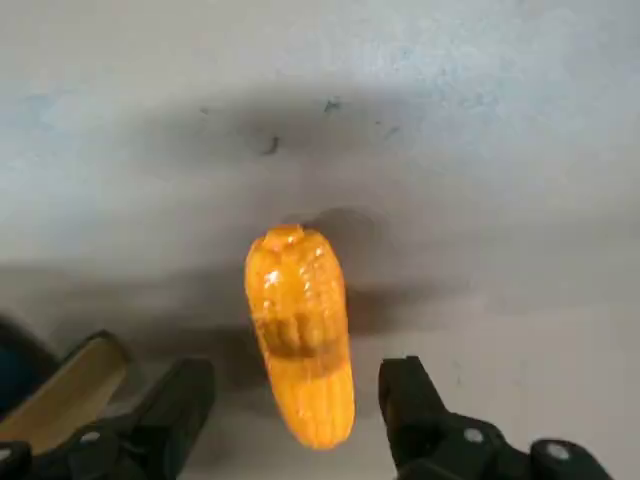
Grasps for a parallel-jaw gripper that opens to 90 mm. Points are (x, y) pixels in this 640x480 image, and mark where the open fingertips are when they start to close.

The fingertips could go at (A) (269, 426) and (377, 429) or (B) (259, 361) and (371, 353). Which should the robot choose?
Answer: B

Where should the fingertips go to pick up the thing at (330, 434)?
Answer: [[249, 334], [370, 330]]

